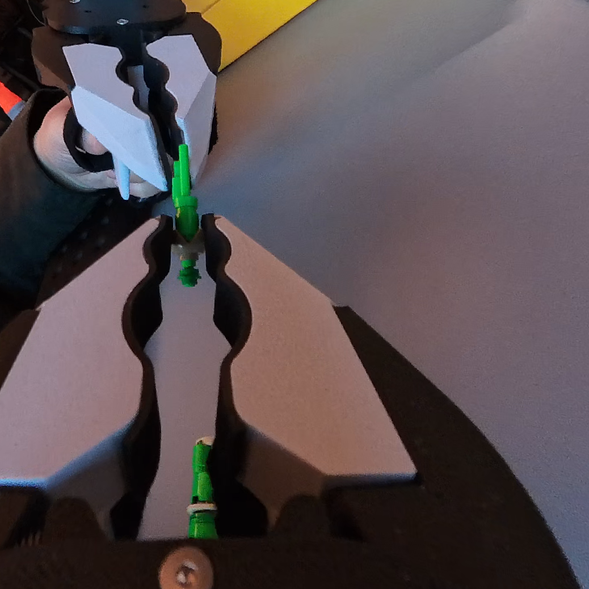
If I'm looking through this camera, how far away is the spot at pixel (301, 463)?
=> The camera is 70 mm from the spot at pixel (301, 463).
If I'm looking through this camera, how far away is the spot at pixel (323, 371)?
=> The camera is 85 mm from the spot at pixel (323, 371).
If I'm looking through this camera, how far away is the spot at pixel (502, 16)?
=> The camera is 248 mm from the spot at pixel (502, 16).
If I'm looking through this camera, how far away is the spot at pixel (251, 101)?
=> The camera is 335 mm from the spot at pixel (251, 101).
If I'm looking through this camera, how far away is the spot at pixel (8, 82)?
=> The camera is 2211 mm from the spot at pixel (8, 82).
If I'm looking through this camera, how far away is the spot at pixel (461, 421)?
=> The camera is 81 mm from the spot at pixel (461, 421).
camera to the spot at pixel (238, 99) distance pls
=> Its depth is about 348 mm.
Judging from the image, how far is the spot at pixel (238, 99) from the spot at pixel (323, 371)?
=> Just about 316 mm.
